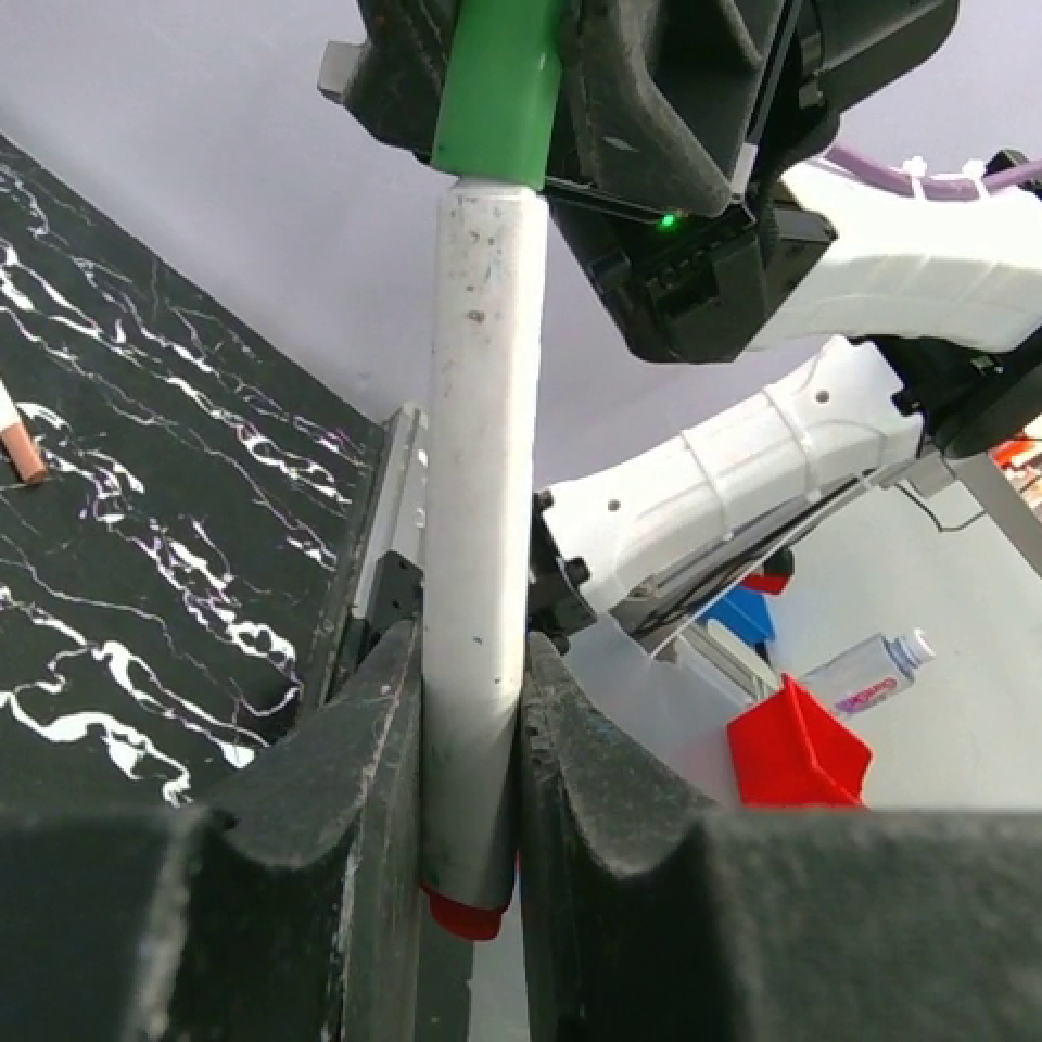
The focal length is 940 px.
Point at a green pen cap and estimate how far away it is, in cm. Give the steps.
Location: (500, 85)
Endpoints: (445, 79), (556, 96)
Apparent span = sqrt((556 - 445)**2 + (96 - 79)**2) = 112 px
Real span ~ 1.2 cm
Distance from the camera = focal length * real span / apparent span = 940 * 1.2 / 112 = 10.1 cm
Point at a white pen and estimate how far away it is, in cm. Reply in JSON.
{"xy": [480, 437], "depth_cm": 10.5}
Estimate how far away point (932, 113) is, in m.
0.642
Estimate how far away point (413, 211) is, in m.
0.686
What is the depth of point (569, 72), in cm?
10.5
